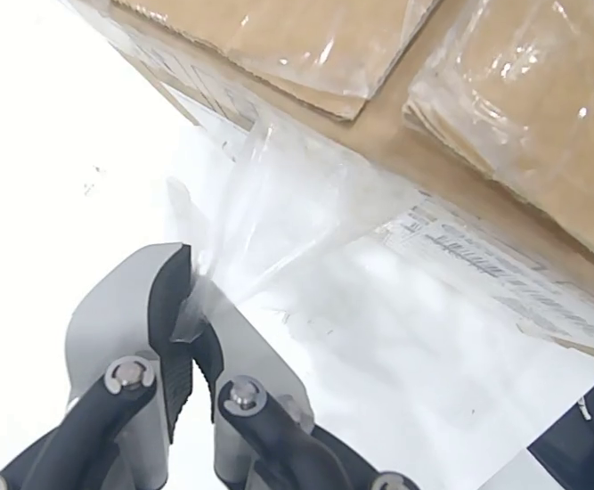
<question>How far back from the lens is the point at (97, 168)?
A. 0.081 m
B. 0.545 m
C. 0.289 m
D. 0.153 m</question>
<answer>C</answer>
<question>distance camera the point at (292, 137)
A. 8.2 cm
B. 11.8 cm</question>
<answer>B</answer>
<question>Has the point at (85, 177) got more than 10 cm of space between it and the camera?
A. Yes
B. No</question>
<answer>A</answer>
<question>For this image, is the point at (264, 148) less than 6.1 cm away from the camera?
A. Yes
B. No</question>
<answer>B</answer>
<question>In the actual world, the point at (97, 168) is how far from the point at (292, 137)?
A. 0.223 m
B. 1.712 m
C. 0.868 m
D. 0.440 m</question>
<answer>A</answer>
